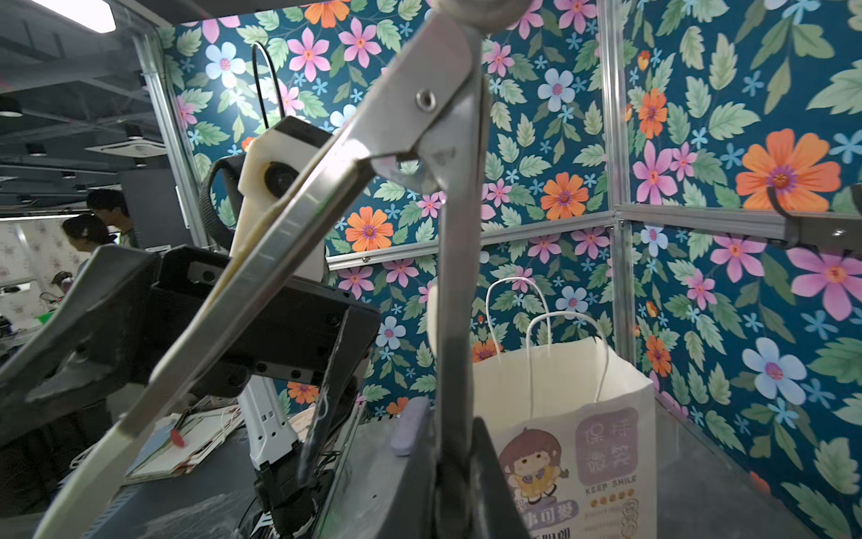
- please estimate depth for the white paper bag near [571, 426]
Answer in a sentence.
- From where the picture was taken, the white paper bag near [571, 426] is about 12.5 inches away.
